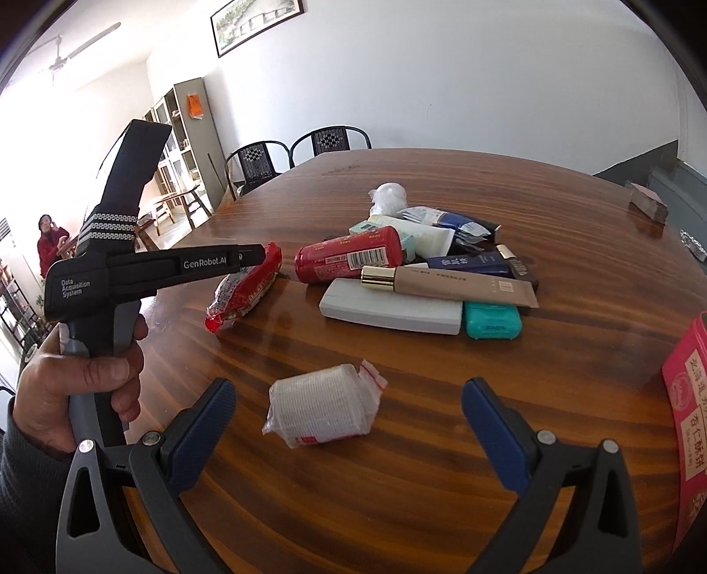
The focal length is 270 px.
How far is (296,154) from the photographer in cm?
214.1

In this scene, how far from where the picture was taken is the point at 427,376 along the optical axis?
156mm

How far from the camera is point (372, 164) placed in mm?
547

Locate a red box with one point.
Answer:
(689, 411)

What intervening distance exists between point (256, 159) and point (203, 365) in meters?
2.328

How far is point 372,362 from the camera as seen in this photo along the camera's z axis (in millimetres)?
172

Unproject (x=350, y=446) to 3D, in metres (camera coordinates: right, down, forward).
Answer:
(0.001, 0.077, 0.131)

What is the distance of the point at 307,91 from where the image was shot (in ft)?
5.657

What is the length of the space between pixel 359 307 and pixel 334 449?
97 millimetres

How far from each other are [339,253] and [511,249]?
0.176 meters

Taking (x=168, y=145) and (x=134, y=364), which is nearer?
(x=134, y=364)

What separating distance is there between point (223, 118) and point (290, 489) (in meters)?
3.353

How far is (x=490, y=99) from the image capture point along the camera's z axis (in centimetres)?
116.9

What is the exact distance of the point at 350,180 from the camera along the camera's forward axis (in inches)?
18.86

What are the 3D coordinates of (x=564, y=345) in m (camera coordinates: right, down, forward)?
(0.154, 0.031, 0.147)

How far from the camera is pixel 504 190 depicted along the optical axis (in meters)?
0.359

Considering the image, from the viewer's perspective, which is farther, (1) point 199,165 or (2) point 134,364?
(1) point 199,165

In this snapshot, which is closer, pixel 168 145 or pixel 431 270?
pixel 431 270
